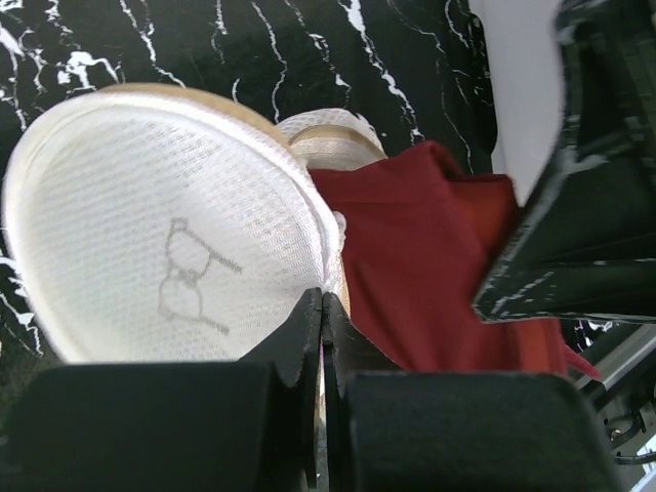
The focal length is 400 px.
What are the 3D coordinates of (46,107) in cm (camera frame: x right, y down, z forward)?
(-16.8, -8.5, 23.5)

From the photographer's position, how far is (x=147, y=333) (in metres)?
0.19

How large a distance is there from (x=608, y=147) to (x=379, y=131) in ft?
0.69

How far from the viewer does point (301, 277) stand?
16.3 cm

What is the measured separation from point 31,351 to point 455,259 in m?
0.25

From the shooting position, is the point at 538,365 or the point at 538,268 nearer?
the point at 538,268

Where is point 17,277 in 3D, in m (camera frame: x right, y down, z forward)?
(-0.183, 0.016, 0.232)

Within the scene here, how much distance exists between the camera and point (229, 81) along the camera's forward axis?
26.9 centimetres

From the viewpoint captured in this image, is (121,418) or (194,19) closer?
(121,418)

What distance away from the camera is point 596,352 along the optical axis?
39.0 centimetres

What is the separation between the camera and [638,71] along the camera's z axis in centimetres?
9.2

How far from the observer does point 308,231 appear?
0.512ft

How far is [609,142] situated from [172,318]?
17.8cm

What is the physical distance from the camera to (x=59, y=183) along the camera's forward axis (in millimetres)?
164

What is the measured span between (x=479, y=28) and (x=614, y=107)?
0.931 ft

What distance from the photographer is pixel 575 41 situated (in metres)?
0.10

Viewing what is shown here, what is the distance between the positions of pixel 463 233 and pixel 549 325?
0.207 ft

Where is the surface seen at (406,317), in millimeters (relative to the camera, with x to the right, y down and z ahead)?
(37, 32, 190)

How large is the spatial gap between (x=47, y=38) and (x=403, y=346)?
0.885 feet

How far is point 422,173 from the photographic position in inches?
6.11

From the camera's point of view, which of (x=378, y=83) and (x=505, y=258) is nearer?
(x=505, y=258)

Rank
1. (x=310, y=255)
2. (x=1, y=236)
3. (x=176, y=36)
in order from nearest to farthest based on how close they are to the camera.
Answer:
(x=310, y=255), (x=1, y=236), (x=176, y=36)

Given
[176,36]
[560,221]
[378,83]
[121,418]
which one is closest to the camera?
[121,418]
